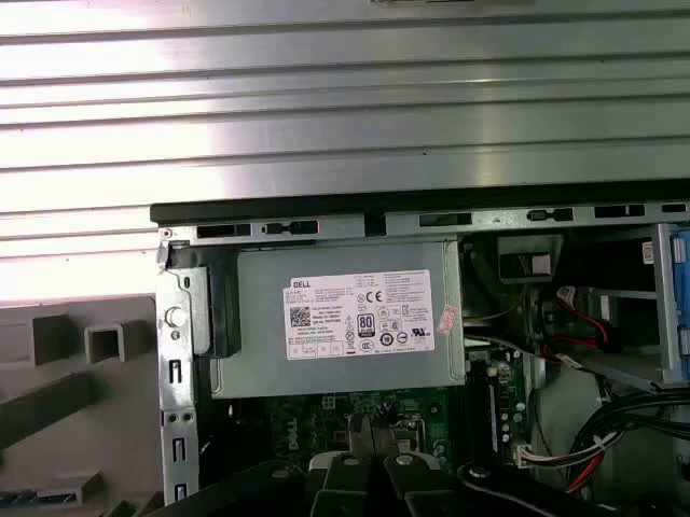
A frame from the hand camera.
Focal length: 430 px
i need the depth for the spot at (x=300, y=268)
22.2 cm.

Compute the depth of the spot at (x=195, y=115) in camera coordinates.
38.1 cm.

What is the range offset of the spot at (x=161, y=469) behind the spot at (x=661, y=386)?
14.2 cm.

